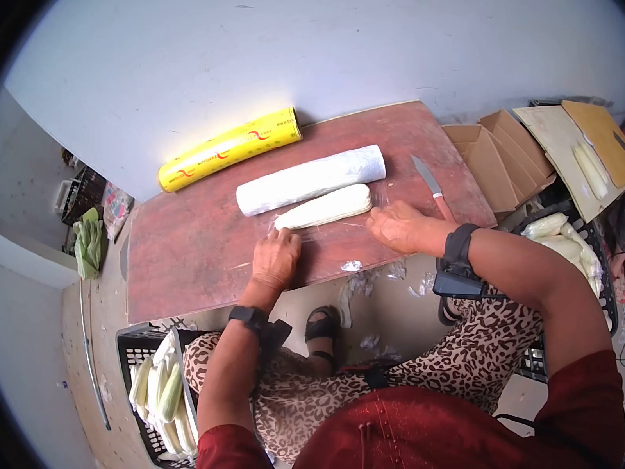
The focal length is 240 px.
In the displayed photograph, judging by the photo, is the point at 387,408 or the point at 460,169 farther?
the point at 460,169

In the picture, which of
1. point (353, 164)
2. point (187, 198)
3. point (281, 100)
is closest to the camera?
point (353, 164)

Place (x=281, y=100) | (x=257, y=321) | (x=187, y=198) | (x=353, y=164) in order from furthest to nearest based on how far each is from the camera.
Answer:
(x=187, y=198) > (x=281, y=100) > (x=353, y=164) > (x=257, y=321)

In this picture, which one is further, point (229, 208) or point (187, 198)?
point (187, 198)

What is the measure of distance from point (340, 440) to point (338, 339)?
45.5cm

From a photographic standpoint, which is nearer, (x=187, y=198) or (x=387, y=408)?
(x=387, y=408)

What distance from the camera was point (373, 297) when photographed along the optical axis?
669mm

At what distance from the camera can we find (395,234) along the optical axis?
1.143 ft

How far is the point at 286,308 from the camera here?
731 mm

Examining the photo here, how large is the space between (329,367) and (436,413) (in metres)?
0.407

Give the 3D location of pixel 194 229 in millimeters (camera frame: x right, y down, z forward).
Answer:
(-302, -16, 561)

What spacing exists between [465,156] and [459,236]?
0.551 metres

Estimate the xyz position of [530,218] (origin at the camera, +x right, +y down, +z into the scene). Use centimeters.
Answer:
(52.0, -4.6, 39.9)

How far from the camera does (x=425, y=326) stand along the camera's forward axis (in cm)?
59.4

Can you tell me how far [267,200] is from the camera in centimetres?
48.2

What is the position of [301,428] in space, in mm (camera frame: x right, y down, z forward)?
(-30, 337, 318)

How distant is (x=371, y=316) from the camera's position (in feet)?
2.134

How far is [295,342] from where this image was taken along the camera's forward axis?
2.182 ft

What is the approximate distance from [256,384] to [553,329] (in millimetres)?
397

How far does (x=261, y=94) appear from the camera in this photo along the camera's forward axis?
0.481m

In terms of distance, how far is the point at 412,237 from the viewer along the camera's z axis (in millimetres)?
325

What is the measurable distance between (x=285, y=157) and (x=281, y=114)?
0.108 metres

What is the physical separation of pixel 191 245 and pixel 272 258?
11.31 inches
